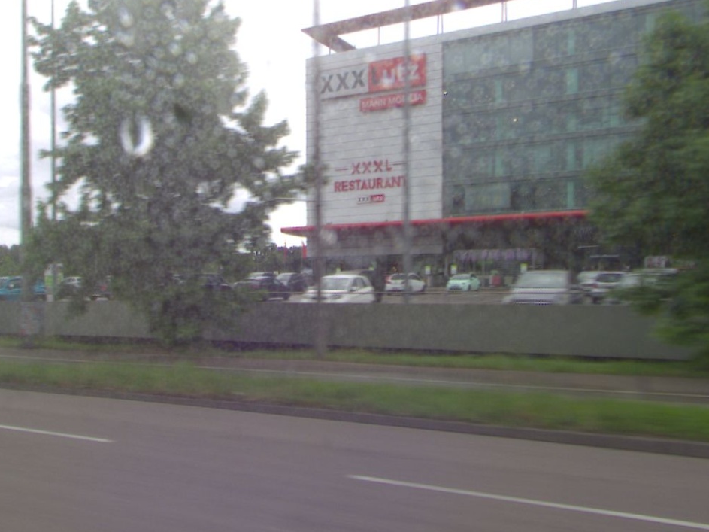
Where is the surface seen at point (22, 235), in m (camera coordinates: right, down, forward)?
(-9.03, -0.82, 19.22)

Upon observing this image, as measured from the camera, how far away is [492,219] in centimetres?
6862

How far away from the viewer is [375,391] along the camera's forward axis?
405 inches

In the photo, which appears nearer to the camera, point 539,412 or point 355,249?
point 539,412

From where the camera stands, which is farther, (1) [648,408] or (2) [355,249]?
(2) [355,249]

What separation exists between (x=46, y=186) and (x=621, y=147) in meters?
12.2

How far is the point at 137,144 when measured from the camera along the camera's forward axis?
16972 mm

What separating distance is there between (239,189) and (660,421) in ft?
50.3

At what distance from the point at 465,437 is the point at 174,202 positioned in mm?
11687

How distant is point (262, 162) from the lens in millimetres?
19261

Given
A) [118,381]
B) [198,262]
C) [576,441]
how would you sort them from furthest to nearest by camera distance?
1. [198,262]
2. [118,381]
3. [576,441]

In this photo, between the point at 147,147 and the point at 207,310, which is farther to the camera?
the point at 207,310

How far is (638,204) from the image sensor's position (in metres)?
13.6

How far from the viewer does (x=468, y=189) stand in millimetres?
76116

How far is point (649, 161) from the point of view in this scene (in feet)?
45.3

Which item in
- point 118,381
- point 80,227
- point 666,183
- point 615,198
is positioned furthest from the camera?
point 80,227

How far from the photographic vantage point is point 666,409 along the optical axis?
8890 millimetres

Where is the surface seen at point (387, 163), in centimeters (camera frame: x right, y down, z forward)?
(321, -1032, 7920)

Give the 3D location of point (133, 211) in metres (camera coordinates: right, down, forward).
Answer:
(-5.26, -1.25, 17.08)

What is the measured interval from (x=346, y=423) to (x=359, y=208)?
234ft

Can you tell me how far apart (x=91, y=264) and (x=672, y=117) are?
12.3m

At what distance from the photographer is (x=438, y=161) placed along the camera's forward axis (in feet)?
252

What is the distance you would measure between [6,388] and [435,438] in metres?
8.24
